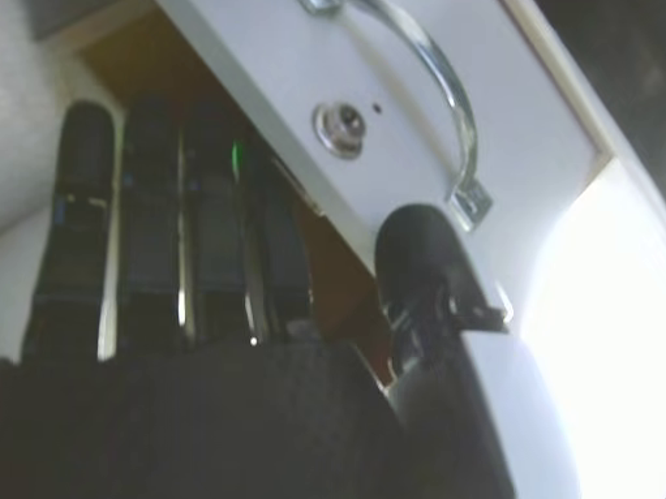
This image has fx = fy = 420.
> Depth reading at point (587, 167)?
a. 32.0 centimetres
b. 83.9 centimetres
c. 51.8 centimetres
a
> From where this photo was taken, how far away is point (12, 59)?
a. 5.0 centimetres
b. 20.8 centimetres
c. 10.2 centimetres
b
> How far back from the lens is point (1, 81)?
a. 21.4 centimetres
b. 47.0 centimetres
a
